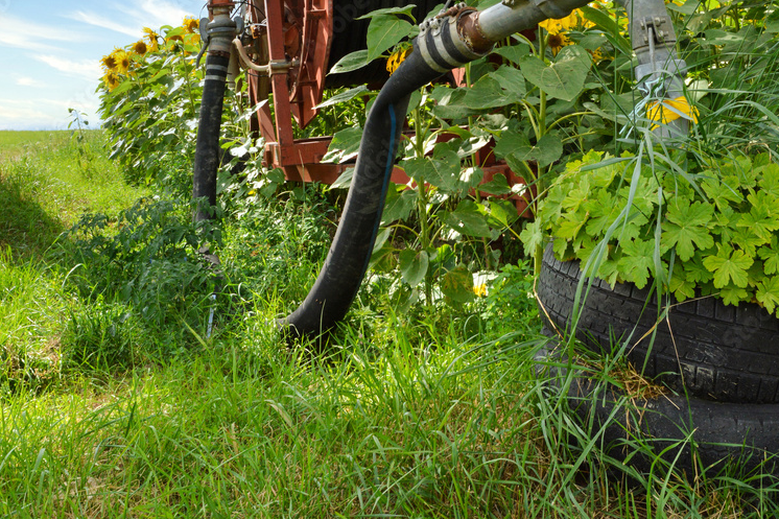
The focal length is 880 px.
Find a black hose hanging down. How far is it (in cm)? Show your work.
Location: (362, 204)
Edges: (314, 337), (417, 49)
Span in pixels = sqrt((417 - 314)**2 + (337 - 49)**2) = 306 px
Physical span ~ 77.0 cm
Depth = focal length * physical span / span in pixels = 880 * 77.0 / 306 = 221.4 cm
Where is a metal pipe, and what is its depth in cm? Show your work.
Location: (562, 1)
Edges: (424, 22), (675, 34)
Span in pixels = sqrt((675 - 424)**2 + (34 - 22)**2) = 251 px
Physical span ~ 55.5 cm
Depth = focal length * physical span / span in pixels = 880 * 55.5 / 251 = 194.6 cm
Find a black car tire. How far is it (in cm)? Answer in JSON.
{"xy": [724, 427], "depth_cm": 158.9}
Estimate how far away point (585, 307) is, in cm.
170.0
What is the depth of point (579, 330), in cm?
172.5
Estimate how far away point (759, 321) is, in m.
1.60
